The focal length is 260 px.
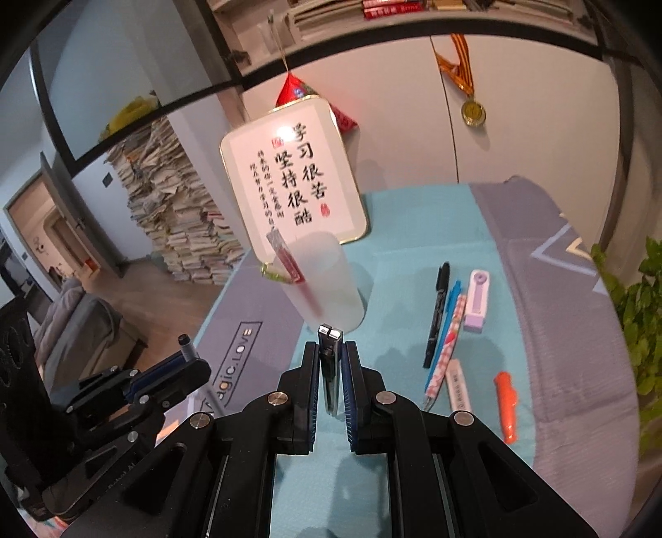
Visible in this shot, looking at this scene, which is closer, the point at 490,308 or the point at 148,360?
the point at 490,308

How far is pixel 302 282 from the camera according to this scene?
0.219 m

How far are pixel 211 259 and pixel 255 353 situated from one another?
44.08 inches

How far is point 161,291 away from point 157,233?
57.4cm

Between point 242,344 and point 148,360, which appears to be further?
point 148,360

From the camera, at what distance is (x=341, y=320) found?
0.265 metres

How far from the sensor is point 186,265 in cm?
141.5

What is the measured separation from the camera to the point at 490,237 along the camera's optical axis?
30.4cm

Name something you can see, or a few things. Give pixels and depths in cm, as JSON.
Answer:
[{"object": "pink checked pen", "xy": [449, 348], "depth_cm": 21.0}, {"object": "cup", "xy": [327, 286], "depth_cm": 23.0}, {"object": "orange highlighter", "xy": [507, 406], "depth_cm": 15.6}, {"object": "black marker", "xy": [439, 306], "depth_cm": 25.5}, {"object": "teal mat", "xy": [414, 232], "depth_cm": 36.3}, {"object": "white eraser", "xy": [459, 385], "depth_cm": 18.9}]

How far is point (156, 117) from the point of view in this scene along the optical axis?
352mm

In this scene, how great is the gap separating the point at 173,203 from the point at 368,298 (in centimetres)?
115.9

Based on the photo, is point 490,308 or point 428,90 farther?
point 428,90

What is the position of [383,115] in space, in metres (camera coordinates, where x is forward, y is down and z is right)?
(0.510, -0.403, 0.131)

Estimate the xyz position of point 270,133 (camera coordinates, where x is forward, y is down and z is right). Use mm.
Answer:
(345, -234, -92)

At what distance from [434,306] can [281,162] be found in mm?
301

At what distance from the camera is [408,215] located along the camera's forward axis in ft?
1.303

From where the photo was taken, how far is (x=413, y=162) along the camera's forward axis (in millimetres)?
580

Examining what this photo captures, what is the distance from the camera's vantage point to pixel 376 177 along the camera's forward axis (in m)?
0.647
